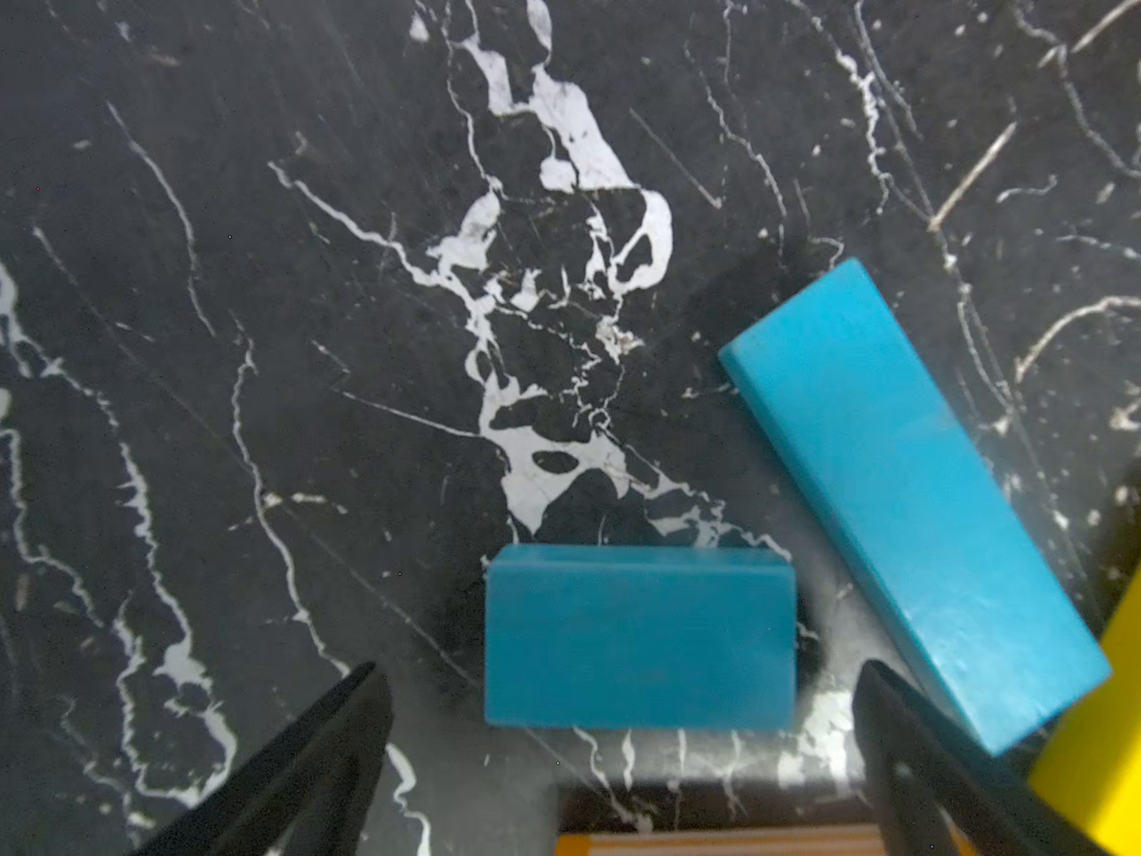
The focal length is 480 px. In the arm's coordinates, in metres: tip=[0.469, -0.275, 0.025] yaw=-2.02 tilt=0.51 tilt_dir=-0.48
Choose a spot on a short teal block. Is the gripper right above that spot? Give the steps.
Short teal block: at (640, 636)
Spot straight below the gripper: (626, 687)
Offset right in the image ~ 0.004 m
Offset up in the image ~ 0.011 m
Image right, in the arm's axes = (cos(yaw), sin(yaw)) = (cos(-2.02), sin(-2.02)) = (-0.434, -0.901)
Image up, in the arm's axes = (-sin(yaw), cos(yaw)) = (0.901, -0.434)
Move = offset right * image right + offset up * image up = 0.004 * (-0.434, -0.901) + 0.011 * (0.901, -0.434) = (0.008, -0.008) m
Goal = tip + move = (0.469, -0.275) + (0.008, -0.008) = (0.477, -0.283) m
Length of the move = sqrt(0.008**2 + (-0.008)**2) = 0.011 m
Lined up (within 0.02 m)? 0.011 < 0.02, so yes
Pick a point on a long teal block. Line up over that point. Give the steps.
Long teal block: at (911, 497)
Spot straight below the gripper: (626, 687)
Offset right in the image ~ 0.054 m
Offset up in the image ~ 0.035 m
Image right, in the arm's axes = (cos(yaw), sin(yaw)) = (cos(-2.02), sin(-2.02)) = (-0.434, -0.901)
Image up, in the arm's axes = (-sin(yaw), cos(yaw)) = (0.901, -0.434)
Move = offset right * image right + offset up * image up = 0.054 * (-0.434, -0.901) + 0.035 * (0.901, -0.434) = (0.008, -0.064) m
Goal = tip + move = (0.469, -0.275) + (0.008, -0.064) = (0.477, -0.339) m
Length of the move = sqrt(0.008**2 + (-0.064)**2) = 0.064 m
Lined up to begin with (within 0.02 m)? 0.064 >= 0.02, so no
